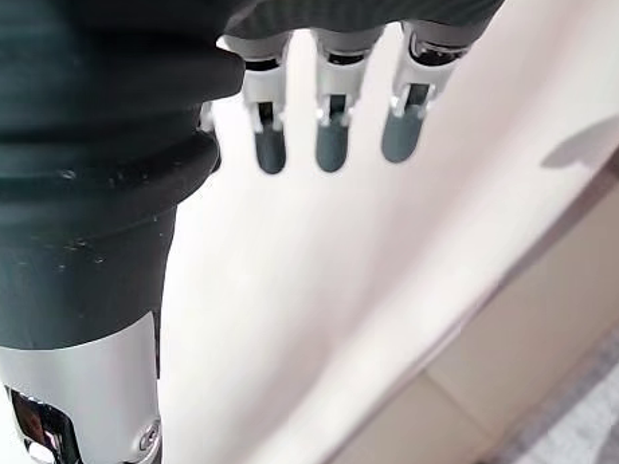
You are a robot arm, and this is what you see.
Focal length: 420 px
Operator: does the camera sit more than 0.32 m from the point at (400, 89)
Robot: no
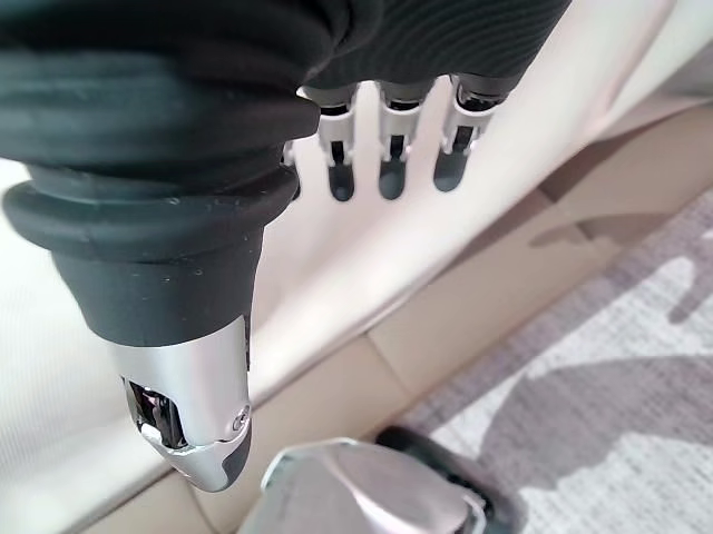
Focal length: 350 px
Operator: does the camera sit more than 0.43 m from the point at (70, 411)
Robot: no
